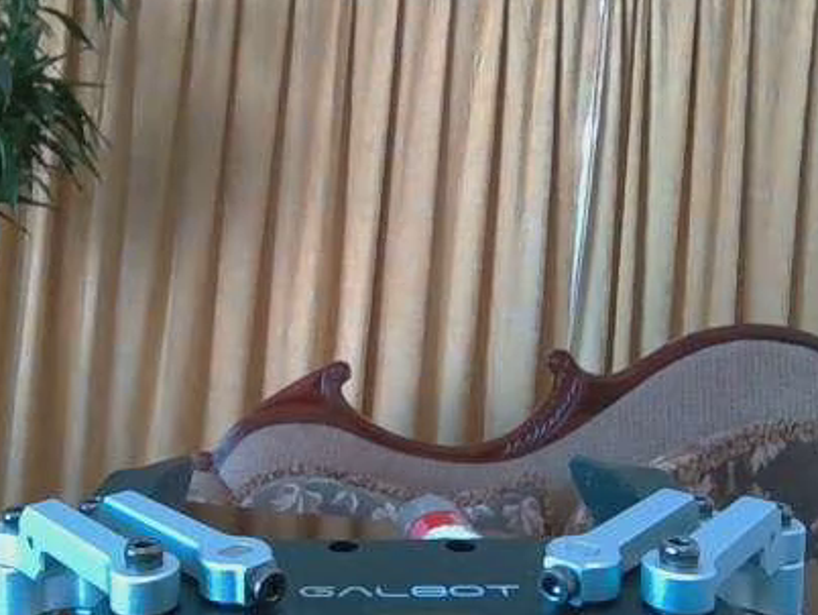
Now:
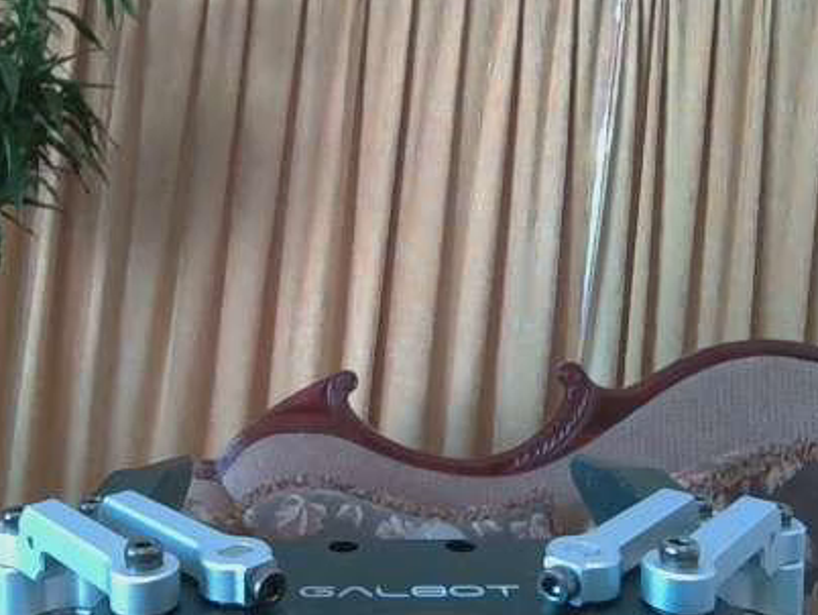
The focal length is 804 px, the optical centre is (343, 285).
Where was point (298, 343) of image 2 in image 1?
[291, 335]
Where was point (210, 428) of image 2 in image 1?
[207, 421]
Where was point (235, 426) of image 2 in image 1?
[231, 418]
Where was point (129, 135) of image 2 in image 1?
[120, 133]
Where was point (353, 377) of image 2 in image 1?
[346, 368]
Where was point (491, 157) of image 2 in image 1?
[479, 150]
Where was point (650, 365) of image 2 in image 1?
[637, 351]
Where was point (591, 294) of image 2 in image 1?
[579, 283]
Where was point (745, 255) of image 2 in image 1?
[729, 243]
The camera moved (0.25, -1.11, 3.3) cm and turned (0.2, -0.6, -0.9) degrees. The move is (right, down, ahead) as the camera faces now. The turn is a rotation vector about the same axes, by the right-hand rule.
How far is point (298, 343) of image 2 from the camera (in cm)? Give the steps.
Same point in image 1: (291, 335)
Lens distortion: small
Corrected for the turn = (291, 335) rotated by (-0.2, 0.6, 0.9) degrees = (299, 337)
Disparity in y = 337 - 343 = -6 px, too small to triangulate
Depth by eye: about 253.8 cm
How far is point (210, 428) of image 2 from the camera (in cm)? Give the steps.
Same point in image 1: (207, 421)
Lens distortion: small
Corrected for the turn = (207, 421) rotated by (-0.2, 0.6, 0.9) degrees = (213, 422)
Disparity in y = 422 - 428 = -6 px, too small to triangulate
Depth by eye: about 256.8 cm
